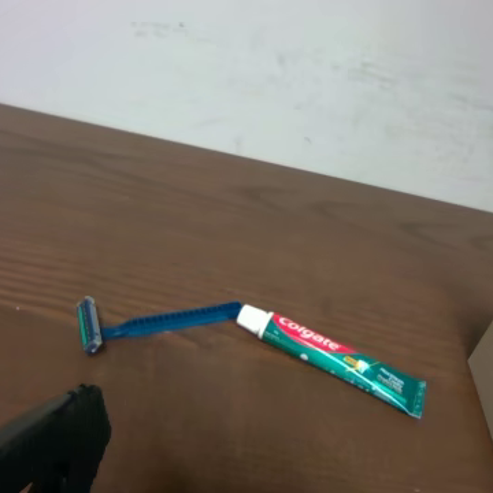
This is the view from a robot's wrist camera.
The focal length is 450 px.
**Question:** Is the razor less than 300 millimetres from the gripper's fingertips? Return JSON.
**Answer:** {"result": true}

